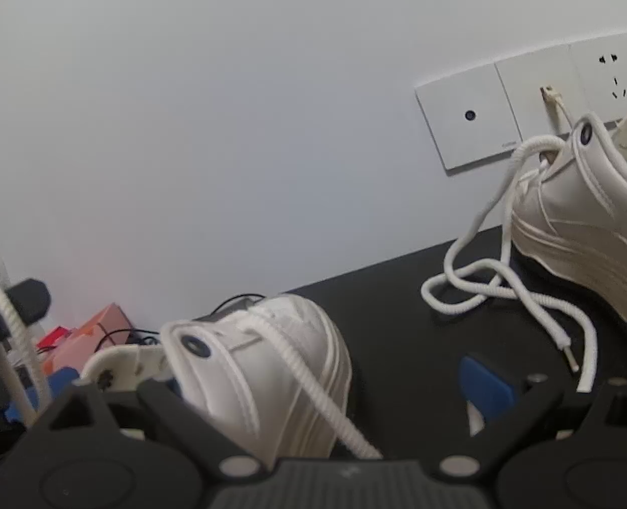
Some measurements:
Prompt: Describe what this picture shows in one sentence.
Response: A pair of white shoes with thick laces sits on a black surface against a pale wall with electrical outlets, with dark gripper parts in the foreground.

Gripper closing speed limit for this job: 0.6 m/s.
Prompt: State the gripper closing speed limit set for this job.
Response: The gripper closing speed limit is 0.6 m/s.

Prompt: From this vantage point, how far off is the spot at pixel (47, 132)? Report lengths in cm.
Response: 51.8 cm

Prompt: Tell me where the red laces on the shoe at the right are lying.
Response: The laces on that shoe are white, not red, and they trail down onto the black surface.

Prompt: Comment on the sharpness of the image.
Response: Somewhat soft, with little fine detail.

